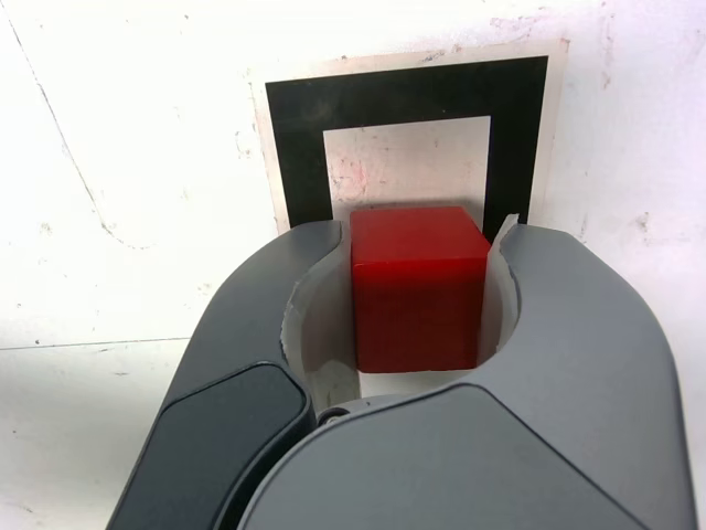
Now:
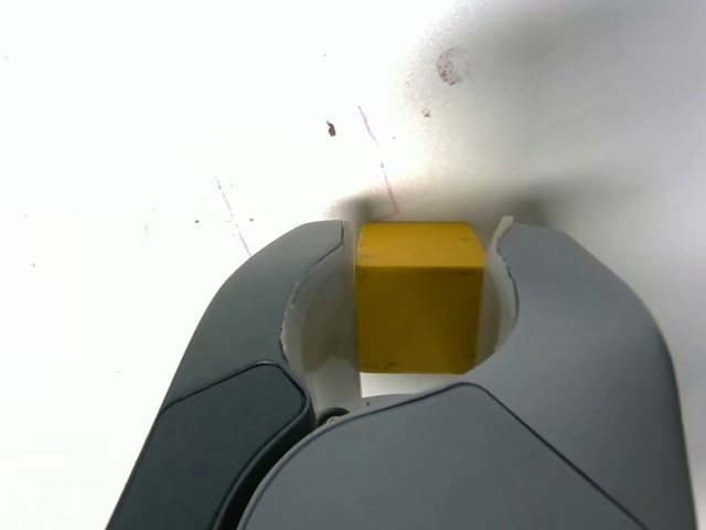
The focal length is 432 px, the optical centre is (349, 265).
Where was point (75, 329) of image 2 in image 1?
out of view
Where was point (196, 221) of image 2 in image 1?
out of view
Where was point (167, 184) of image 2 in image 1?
out of view
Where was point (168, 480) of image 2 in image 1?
on the gripper
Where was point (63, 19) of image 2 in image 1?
out of view
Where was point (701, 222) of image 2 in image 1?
out of view
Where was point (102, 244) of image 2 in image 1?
out of view
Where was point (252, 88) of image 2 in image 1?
out of view
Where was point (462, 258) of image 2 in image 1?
moved
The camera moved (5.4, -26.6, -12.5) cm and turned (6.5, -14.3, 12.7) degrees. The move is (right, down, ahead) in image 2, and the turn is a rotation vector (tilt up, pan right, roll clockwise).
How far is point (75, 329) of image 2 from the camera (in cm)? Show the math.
In image 1: out of view, so can't triangulate
Depth by eye: about 19.5 cm
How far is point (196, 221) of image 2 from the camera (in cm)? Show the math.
In image 1: out of view, so can't triangulate
Depth by eye: about 16.3 cm
